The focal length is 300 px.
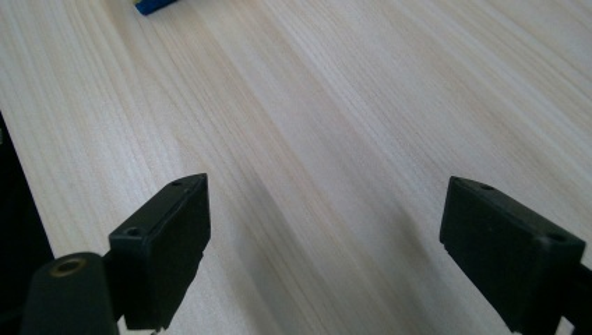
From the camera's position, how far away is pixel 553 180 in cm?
14.5

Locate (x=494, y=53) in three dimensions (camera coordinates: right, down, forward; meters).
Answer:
(0.109, -0.062, 0.165)

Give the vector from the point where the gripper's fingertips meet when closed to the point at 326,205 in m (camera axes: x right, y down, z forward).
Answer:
(0.006, 0.012, 0.033)

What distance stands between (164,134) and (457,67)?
0.160 meters

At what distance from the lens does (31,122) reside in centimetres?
16.2

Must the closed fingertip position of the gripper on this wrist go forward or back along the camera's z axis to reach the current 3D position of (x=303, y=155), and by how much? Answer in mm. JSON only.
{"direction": "forward", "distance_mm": 40}

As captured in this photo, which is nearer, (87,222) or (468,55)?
(87,222)

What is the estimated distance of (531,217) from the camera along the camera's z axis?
0.223 feet

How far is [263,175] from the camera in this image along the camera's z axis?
0.492 ft

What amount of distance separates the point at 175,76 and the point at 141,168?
0.054 m

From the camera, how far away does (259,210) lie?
0.145m

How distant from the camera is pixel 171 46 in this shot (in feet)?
0.562

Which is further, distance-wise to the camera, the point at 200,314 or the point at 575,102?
the point at 575,102

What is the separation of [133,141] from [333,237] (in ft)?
0.367

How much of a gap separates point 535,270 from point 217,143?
13.3cm

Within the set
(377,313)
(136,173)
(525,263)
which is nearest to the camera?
(525,263)

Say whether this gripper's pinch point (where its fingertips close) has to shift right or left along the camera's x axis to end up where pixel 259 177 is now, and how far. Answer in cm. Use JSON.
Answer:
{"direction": "left", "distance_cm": 2.7}

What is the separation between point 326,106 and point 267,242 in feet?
0.246

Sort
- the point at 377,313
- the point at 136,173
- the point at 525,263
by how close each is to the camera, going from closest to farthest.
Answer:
the point at 525,263 → the point at 377,313 → the point at 136,173

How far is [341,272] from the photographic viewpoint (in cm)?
13.6

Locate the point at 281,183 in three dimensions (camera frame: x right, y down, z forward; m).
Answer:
(-0.007, 0.008, 0.149)

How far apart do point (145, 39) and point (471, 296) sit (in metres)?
0.211

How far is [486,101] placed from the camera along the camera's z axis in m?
0.158

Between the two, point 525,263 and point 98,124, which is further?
point 98,124

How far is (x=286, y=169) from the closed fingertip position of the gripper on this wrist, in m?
0.041

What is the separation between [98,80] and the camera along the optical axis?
0.167 m

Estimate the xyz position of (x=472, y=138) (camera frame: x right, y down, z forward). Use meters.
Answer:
(0.089, -0.014, 0.153)
